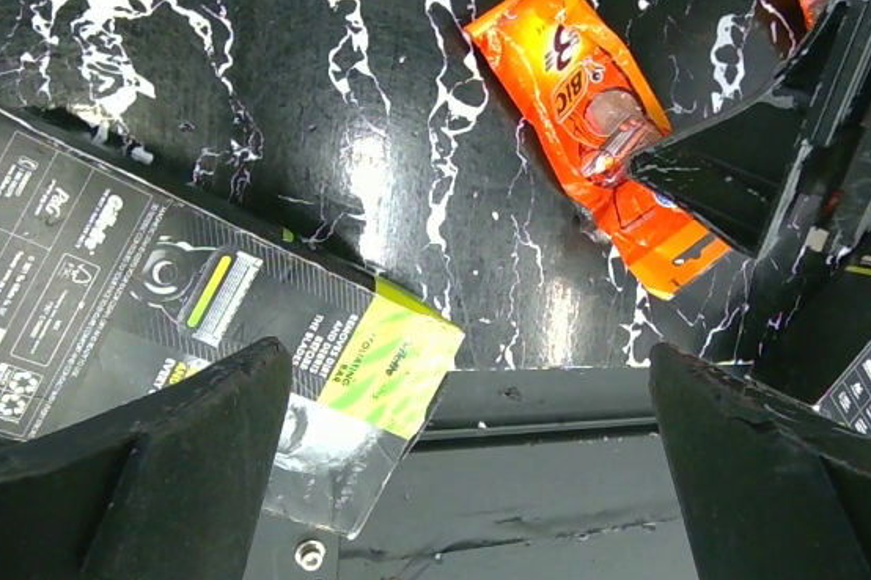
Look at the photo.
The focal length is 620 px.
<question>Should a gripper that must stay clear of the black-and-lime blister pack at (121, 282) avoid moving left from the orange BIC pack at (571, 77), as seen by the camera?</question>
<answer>yes</answer>
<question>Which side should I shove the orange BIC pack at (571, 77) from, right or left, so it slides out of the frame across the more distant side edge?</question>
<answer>right</answer>
